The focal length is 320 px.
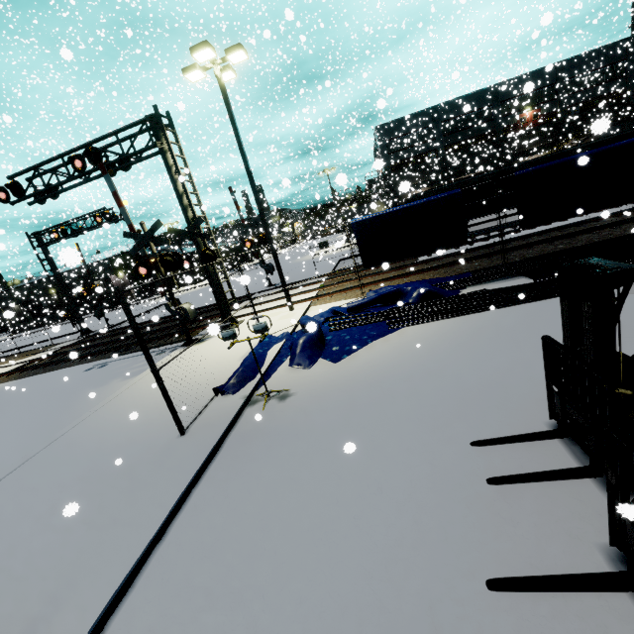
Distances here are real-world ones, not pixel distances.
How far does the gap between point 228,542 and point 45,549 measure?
2.76 m

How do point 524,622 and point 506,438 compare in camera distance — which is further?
point 506,438

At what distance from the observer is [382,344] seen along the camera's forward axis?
8.21 metres

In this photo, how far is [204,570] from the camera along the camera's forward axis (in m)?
3.57

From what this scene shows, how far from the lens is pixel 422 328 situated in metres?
8.48

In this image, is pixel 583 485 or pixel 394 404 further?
pixel 394 404

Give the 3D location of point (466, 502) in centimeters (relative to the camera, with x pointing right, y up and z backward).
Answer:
(163, -203, -347)

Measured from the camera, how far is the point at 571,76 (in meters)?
42.2

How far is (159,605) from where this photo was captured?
3.33 m

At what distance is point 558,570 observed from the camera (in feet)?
8.76

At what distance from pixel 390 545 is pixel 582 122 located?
61120mm

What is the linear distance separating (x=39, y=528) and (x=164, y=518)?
2.12 m

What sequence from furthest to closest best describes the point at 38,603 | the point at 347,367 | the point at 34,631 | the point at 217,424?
the point at 347,367 → the point at 217,424 → the point at 38,603 → the point at 34,631

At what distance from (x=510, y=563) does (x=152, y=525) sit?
420cm

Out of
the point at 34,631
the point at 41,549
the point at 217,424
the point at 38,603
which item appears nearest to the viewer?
the point at 34,631

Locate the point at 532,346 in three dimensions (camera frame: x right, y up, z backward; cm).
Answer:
(416, -56, -612)

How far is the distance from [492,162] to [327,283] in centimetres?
4155

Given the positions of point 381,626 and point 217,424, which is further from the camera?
point 217,424

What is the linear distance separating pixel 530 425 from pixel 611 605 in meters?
2.12

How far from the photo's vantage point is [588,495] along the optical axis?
10.4 feet

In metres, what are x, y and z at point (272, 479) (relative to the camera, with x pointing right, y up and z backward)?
(-0.64, -2.38, -4.62)

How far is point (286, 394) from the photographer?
7.03m

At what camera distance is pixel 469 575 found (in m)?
2.82
